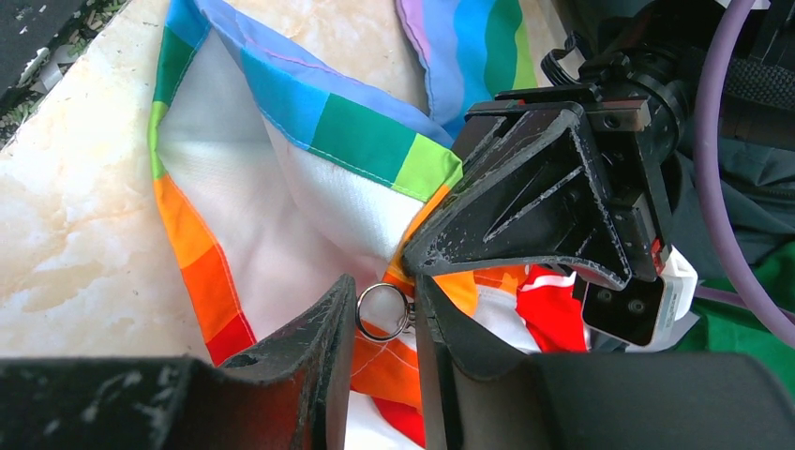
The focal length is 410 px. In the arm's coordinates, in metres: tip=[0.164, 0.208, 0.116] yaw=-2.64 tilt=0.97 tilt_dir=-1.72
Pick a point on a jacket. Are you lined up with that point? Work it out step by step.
Jacket: at (282, 216)
Spot straight below the gripper: (276, 246)
Offset right in the image ≈ 0.004 m
Offset up in the image ≈ 0.016 m
Image right, in the arm's axes = (cos(yaw), sin(yaw)) = (cos(-2.64), sin(-2.64)) = (-0.877, -0.481)
Image up, in the arm's axes = (-sin(yaw), cos(yaw)) = (0.481, -0.877)
Move = offset right × image right + offset up × image up = 0.004 × (-0.877, -0.481) + 0.016 × (0.481, -0.877) = (0.004, -0.016) m
Target = tip + move = (0.164, 0.208) + (0.004, -0.016) = (0.168, 0.192) m
Length of the move = √(0.004² + (-0.016)²) = 0.016 m
Lined up (within 0.02 m)? 0.016 < 0.02, so yes
